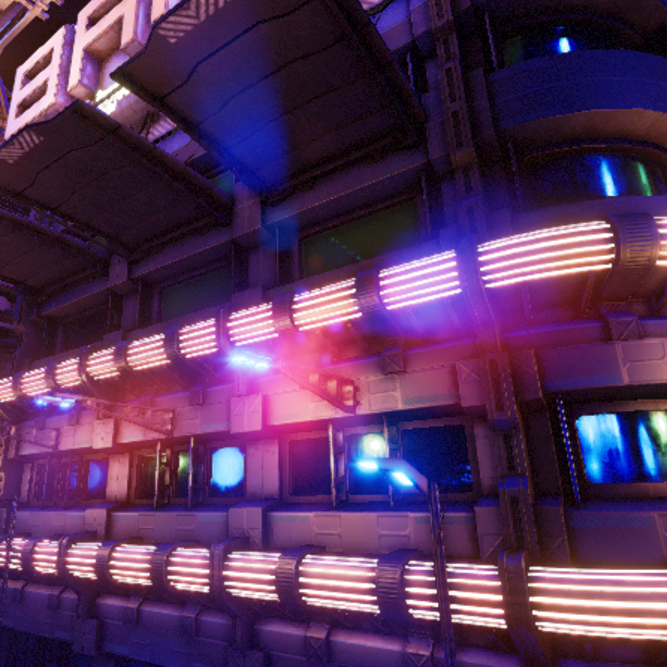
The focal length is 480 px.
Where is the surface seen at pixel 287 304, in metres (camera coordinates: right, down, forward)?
(-0.88, -0.56, 9.10)

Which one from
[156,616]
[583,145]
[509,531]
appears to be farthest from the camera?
[156,616]

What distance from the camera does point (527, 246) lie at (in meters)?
7.25

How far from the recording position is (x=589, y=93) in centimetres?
840

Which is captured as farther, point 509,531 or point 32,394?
point 32,394

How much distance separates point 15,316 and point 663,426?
1869 cm

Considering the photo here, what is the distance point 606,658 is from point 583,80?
8.96 m

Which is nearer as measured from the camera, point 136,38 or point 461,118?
point 461,118

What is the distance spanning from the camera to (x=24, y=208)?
194 ft

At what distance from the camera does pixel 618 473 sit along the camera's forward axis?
7389 mm

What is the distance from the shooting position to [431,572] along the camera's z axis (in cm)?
681

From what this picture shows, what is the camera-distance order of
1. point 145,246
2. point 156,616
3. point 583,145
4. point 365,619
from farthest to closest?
point 145,246
point 156,616
point 583,145
point 365,619

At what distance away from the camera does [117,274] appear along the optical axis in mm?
13866

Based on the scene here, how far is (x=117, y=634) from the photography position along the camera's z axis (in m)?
10.8

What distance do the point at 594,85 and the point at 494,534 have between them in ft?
25.1

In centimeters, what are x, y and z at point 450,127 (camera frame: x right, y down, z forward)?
(214, -378, 887)

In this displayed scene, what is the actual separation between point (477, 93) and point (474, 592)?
827cm

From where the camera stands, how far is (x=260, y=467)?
33.6 feet

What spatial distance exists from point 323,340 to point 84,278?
989 cm

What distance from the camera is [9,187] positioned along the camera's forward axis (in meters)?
10.7

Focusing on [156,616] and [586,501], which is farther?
[156,616]

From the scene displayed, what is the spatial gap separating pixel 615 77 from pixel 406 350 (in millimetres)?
5991

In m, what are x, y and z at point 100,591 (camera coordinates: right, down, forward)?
(-5.58, 6.18, 11.27)
